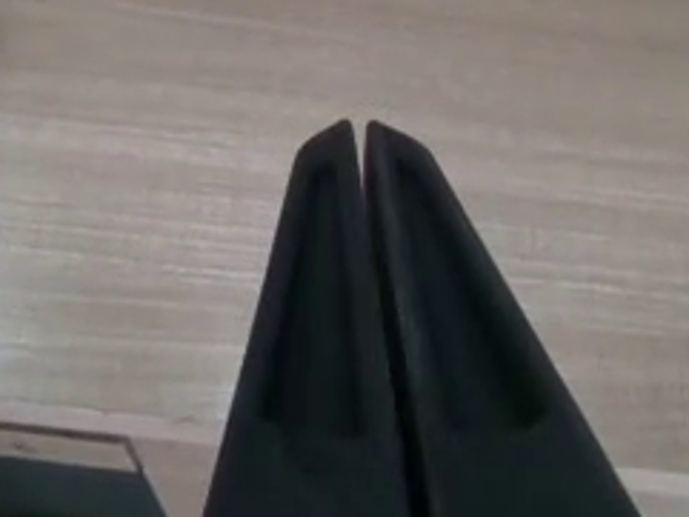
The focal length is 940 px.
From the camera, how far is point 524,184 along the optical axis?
0.443 m

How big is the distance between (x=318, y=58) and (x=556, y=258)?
15.2cm

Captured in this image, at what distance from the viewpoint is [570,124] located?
1.512 feet

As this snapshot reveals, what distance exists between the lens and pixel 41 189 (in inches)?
16.20

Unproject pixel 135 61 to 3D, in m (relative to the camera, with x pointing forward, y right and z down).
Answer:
(0.450, -0.104, -0.098)

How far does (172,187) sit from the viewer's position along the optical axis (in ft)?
1.377

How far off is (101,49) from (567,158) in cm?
23.4

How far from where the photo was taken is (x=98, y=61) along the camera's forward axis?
0.447 m

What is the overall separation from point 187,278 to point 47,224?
68 millimetres

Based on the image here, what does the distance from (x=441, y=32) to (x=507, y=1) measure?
0.044m

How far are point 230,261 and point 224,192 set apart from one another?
35 millimetres

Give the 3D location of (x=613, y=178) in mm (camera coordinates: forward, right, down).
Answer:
(449, 127, -39)

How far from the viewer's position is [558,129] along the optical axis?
0.458 metres

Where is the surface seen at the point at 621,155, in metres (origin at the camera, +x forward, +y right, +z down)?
(0.456, 0.133, -0.051)

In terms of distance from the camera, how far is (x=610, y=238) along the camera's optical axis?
1.425 feet

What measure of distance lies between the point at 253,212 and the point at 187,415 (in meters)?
0.098

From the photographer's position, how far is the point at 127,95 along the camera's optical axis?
0.440 m

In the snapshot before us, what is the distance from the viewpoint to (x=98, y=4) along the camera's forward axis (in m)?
0.464
